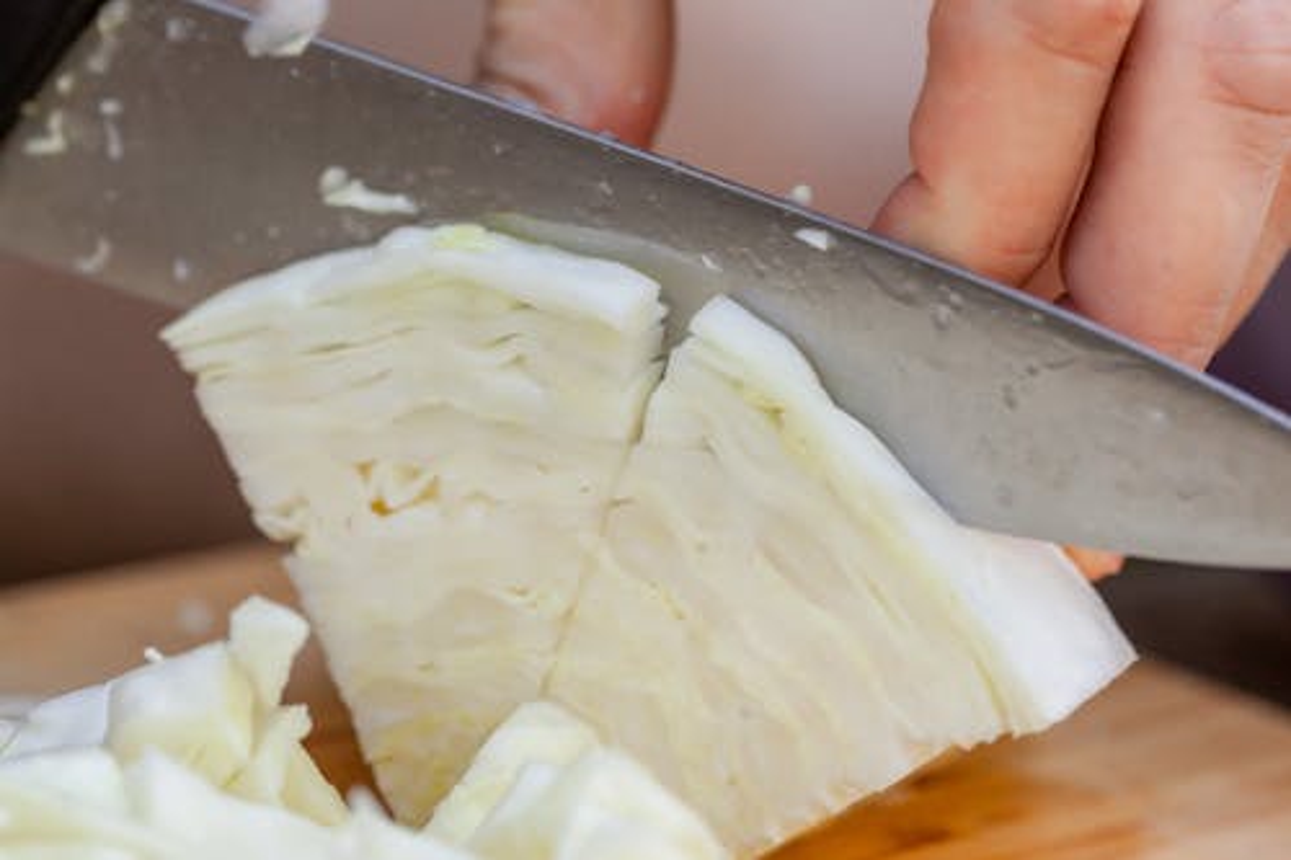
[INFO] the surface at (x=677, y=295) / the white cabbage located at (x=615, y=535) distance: 31 mm
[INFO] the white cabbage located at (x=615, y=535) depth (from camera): 327 mm
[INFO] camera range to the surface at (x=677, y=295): 312 mm
